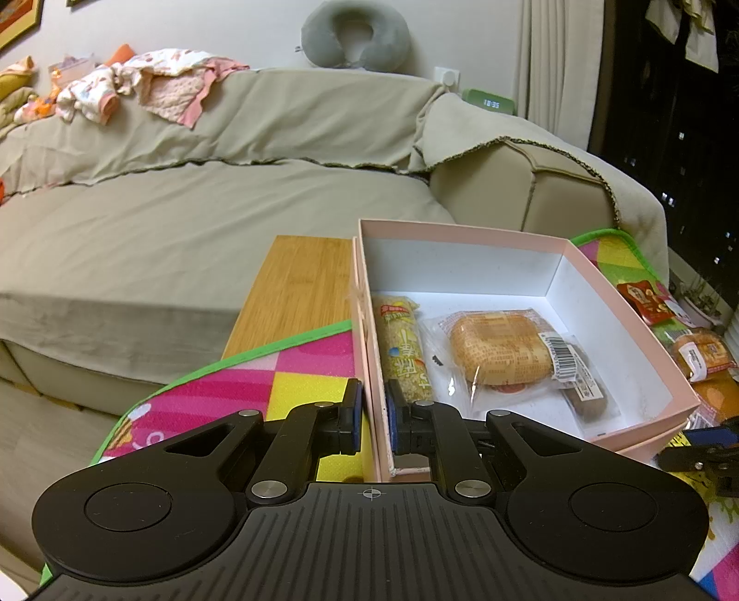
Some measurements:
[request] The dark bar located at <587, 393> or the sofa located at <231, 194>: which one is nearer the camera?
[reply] the dark bar
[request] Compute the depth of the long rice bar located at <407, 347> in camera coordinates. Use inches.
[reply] approx. 8.6 inches
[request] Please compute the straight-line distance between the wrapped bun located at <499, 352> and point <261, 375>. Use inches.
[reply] approx. 6.2 inches
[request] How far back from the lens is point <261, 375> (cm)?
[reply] approx. 22.0 centimetres
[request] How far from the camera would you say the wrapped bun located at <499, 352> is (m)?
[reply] approx. 0.209 metres
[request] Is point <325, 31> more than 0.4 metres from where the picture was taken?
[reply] yes
